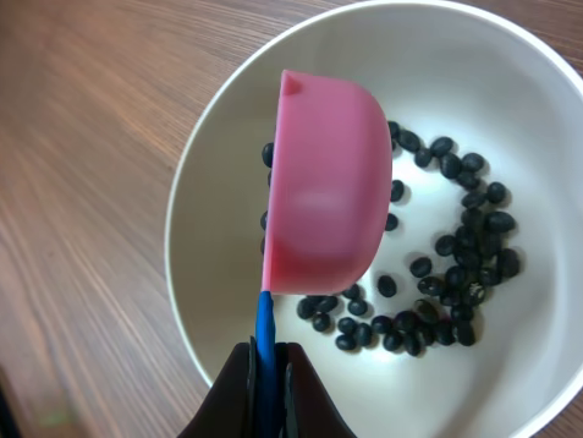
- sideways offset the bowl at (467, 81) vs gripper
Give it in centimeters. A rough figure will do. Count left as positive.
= -8
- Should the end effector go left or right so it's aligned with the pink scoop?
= right
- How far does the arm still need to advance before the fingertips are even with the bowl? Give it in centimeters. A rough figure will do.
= 9
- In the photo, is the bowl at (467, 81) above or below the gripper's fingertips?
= above
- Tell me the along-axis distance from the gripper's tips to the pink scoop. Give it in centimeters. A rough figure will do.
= 2
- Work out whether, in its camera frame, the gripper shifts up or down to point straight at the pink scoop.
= up
